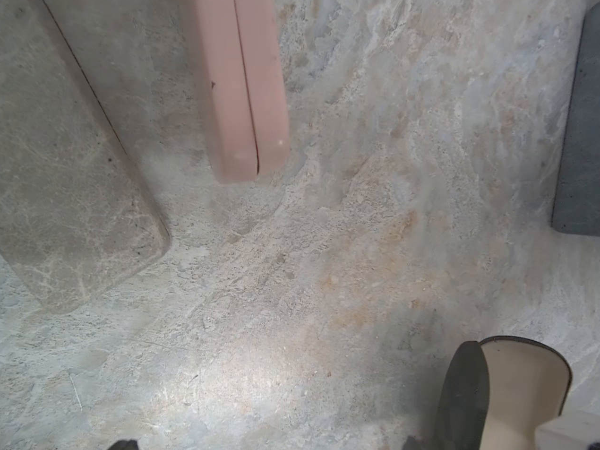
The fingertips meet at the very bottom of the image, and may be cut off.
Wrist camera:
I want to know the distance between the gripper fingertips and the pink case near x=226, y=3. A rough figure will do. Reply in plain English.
The pink case near x=226, y=3 sits 14 cm from the gripper's fingertips.
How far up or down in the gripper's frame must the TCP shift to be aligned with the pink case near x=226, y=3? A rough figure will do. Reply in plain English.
The TCP, moving up or down in the gripper frame to center on the pink case near x=226, y=3, needs to go 12 cm up.
